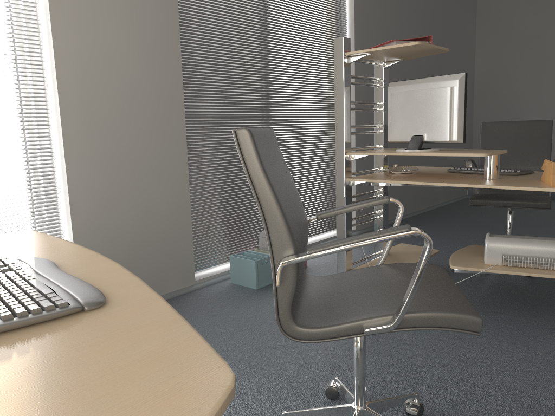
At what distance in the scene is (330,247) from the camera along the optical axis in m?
1.24

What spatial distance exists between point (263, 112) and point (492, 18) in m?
4.49

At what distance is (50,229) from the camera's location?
262cm

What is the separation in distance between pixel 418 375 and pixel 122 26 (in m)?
2.35

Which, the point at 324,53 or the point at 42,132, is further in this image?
the point at 324,53

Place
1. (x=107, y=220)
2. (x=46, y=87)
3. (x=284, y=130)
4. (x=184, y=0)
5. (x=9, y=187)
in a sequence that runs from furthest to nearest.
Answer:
(x=284, y=130) > (x=184, y=0) > (x=107, y=220) > (x=46, y=87) > (x=9, y=187)

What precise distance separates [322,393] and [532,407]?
0.77 m

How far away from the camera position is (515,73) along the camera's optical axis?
639cm

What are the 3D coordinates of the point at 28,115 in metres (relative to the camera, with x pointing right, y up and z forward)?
(-1.30, 0.48, 2.51)

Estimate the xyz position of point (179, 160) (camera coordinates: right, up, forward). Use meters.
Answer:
(-0.62, 0.30, 3.06)

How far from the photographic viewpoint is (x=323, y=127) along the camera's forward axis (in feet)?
14.1

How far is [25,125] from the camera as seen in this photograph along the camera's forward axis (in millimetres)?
2405

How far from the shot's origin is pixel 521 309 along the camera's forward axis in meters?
2.69

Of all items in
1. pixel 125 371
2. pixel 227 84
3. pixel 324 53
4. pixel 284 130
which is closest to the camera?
pixel 125 371

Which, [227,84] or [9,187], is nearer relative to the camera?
[9,187]

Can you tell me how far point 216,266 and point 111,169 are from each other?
1.17 metres

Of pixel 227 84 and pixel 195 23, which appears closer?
pixel 195 23

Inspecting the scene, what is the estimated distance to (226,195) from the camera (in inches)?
137

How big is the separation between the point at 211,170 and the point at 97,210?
3.00 ft

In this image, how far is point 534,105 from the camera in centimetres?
630

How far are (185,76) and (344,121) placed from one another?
42.5 inches

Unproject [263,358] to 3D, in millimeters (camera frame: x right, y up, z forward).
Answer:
(-64, -694, 2219)

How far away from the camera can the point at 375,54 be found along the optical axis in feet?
9.34
